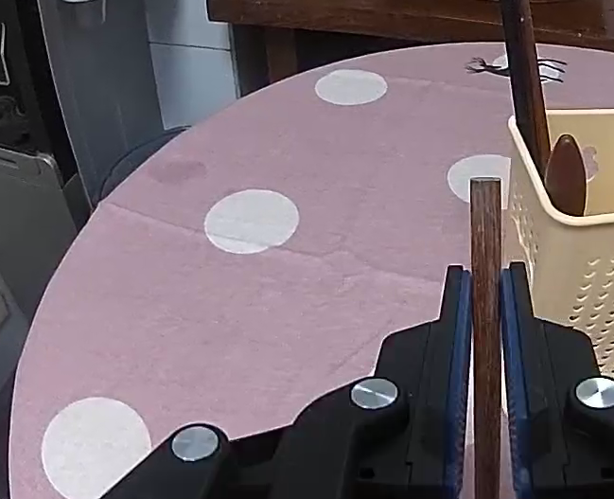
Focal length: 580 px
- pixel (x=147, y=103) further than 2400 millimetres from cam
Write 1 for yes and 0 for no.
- 0
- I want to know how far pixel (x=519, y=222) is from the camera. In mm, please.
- The camera is 231 millimetres from pixel (x=519, y=222).
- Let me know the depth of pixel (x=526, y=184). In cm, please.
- 20.3 centimetres from the camera.
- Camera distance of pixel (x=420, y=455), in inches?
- I'd estimate 2.9 inches.
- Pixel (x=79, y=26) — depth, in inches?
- 29.5 inches from the camera.
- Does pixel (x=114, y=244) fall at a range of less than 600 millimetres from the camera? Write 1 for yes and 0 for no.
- 1
